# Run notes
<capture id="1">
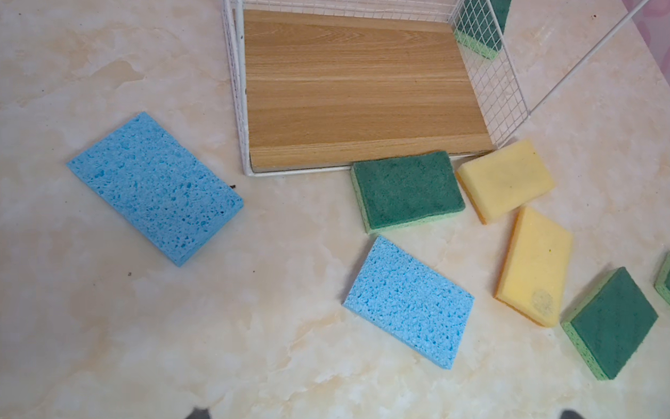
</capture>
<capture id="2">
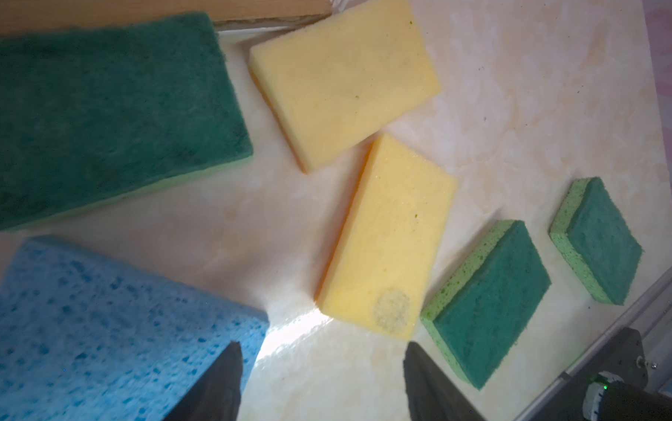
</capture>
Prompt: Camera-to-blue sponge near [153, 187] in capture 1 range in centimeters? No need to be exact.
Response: 34 centimeters

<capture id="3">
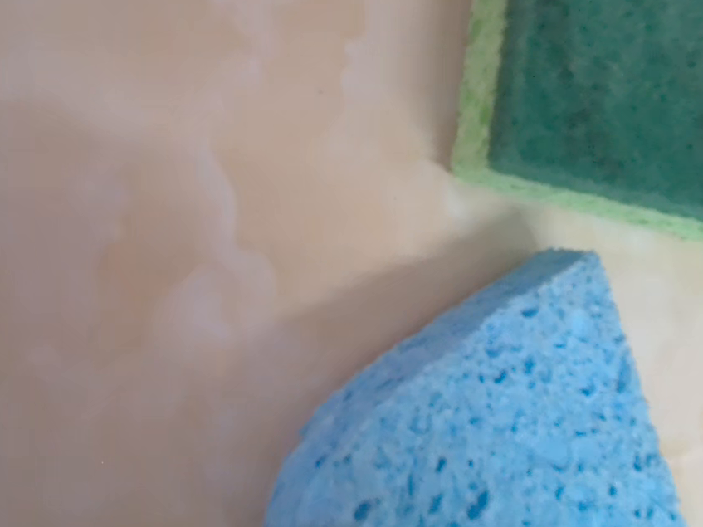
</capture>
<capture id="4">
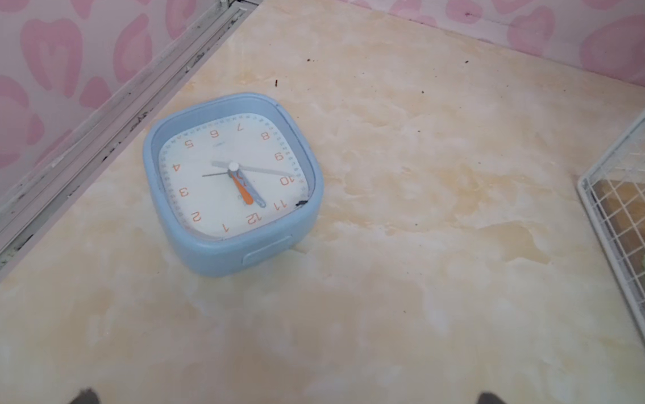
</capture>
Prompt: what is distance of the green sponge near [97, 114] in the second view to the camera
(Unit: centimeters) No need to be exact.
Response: 10 centimeters

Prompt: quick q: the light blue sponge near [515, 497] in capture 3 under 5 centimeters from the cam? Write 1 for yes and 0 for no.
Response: 0

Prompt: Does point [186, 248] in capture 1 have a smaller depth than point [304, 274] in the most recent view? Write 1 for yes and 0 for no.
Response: 0

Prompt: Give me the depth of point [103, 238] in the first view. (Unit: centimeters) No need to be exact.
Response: 33 centimeters

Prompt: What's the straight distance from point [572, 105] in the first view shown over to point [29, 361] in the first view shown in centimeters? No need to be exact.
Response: 67 centimeters

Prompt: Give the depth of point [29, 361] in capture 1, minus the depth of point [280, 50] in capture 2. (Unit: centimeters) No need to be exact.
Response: 15 centimeters

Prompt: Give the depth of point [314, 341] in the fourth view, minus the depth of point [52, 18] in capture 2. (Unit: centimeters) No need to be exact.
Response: 9 centimeters

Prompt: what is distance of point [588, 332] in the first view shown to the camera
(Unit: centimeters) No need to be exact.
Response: 36 centimeters

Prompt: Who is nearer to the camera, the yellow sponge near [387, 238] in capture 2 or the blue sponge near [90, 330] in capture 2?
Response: the blue sponge

